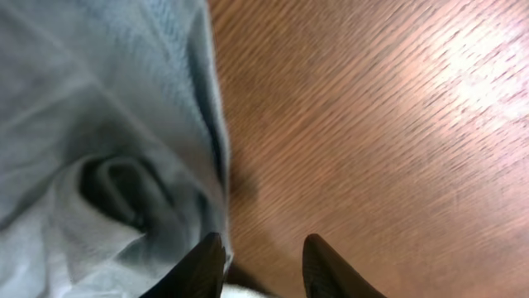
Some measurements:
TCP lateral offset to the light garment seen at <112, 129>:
59mm to the left
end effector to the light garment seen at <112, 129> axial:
27mm
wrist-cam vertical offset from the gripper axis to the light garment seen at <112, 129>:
34mm up
